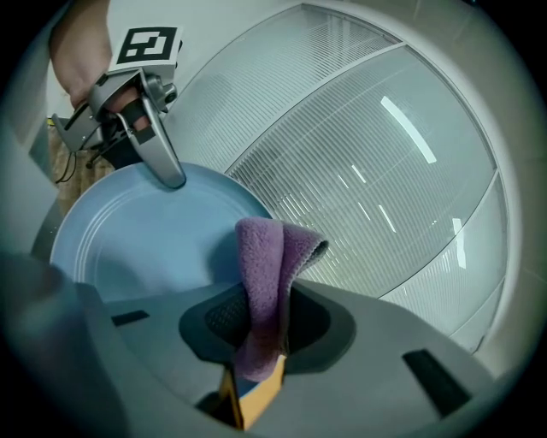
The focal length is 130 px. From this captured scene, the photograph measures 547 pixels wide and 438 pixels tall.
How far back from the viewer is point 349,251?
557 mm

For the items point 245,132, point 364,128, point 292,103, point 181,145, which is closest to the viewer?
point 364,128

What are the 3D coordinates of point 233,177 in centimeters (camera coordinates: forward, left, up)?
(73.3, 22.6, 22.7)

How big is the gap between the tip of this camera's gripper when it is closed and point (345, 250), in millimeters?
600

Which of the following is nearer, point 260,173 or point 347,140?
point 347,140

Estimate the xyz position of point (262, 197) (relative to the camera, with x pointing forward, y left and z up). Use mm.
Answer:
(681, 47, 99)

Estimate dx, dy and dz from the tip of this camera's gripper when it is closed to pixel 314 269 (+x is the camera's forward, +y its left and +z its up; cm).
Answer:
(52.2, -23.1, -22.9)

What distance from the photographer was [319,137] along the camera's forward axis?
0.55 m

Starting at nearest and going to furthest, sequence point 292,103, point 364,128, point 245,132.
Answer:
point 364,128
point 292,103
point 245,132

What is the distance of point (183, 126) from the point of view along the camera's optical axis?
0.84m

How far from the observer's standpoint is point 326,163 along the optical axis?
1.817 ft

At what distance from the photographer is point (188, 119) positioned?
0.81 metres

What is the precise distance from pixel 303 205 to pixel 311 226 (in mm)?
108

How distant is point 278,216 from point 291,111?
22.20 inches

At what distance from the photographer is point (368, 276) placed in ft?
1.74

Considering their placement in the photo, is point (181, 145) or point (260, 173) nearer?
point (260, 173)

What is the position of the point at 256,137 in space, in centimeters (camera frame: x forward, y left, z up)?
(63.0, 8.0, 42.4)

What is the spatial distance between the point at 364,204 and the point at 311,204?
251 millimetres

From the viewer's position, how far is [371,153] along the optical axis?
0.47 metres

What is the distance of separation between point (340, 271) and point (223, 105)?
1.25 metres

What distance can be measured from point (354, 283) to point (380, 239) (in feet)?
0.88

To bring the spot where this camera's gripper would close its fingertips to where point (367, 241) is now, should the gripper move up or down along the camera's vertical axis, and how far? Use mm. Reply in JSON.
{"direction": "down", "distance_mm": 72}

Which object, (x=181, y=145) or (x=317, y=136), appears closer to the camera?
(x=317, y=136)

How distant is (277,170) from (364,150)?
1.438ft

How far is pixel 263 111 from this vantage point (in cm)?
61.1

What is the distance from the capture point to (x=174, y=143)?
35.29 inches

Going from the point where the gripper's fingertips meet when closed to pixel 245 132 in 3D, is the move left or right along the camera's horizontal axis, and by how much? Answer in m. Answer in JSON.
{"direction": "left", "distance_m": 0.143}
